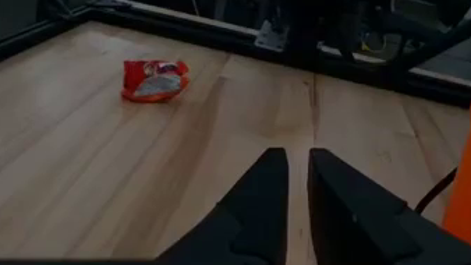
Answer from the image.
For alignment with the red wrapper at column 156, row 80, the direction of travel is left.
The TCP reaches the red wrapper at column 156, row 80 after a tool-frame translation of 0.133 m left, 0.110 m down and 0.405 m forward.
